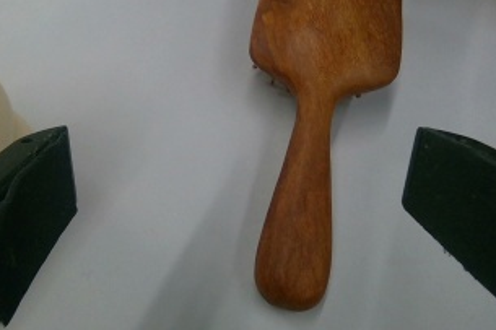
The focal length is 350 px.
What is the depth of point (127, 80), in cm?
23.2
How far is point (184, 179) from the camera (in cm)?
18.7
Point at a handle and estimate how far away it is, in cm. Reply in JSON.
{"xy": [293, 252], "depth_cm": 14.6}
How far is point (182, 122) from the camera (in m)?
0.209
